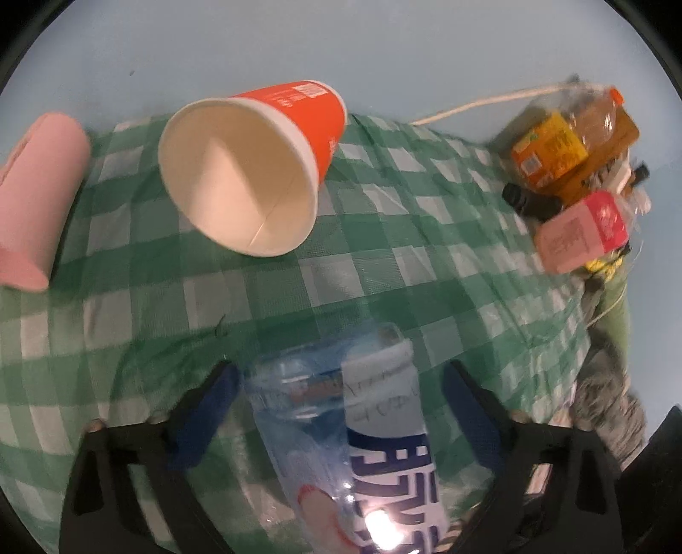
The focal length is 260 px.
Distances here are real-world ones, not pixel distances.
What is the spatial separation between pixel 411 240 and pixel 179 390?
0.613ft

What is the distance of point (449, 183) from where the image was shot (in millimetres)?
245

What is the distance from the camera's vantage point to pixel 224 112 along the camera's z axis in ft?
0.256

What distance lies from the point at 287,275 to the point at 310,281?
0.015 m

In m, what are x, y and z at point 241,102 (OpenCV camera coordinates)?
(-0.036, -0.068, 0.073)

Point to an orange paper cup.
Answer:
[256, 171]

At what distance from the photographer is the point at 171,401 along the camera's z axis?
10.4 cm

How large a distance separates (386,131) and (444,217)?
0.360 feet

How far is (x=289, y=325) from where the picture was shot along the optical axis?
14.2 cm

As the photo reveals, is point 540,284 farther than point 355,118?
Yes

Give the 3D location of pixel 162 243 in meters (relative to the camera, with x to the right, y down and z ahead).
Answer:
(-0.104, -0.026, 0.127)

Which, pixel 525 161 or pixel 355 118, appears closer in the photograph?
pixel 355 118

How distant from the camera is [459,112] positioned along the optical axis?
257 mm

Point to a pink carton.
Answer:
(584, 230)

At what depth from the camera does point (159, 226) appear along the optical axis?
0.424ft

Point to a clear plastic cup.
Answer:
(354,426)

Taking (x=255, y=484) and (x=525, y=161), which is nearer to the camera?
(x=255, y=484)

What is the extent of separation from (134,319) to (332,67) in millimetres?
249

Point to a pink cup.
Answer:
(34, 200)

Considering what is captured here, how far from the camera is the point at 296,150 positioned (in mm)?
85

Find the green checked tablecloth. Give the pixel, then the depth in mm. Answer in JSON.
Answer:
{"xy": [384, 256], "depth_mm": 182}

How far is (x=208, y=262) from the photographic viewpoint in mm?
136
